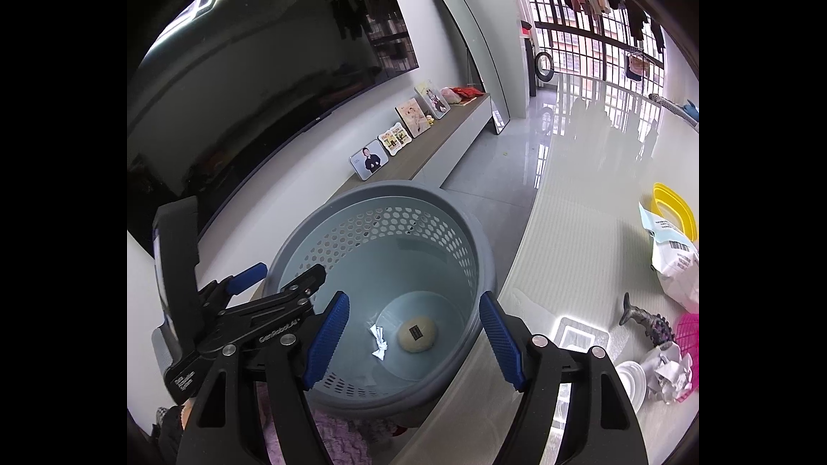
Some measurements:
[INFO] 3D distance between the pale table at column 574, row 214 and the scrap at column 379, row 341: 370 mm
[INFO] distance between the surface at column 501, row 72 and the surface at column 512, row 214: 1445 mm
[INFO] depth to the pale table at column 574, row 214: 148 mm
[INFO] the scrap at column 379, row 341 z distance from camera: 380 mm
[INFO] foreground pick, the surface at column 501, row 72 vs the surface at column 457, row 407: the surface at column 457, row 407
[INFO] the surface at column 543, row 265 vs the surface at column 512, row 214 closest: the surface at column 543, row 265
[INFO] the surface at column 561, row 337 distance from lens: 101 mm
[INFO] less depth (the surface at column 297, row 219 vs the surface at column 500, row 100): the surface at column 297, row 219
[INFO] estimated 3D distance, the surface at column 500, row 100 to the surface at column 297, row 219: 1903 mm
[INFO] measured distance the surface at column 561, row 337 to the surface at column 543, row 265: 51 mm
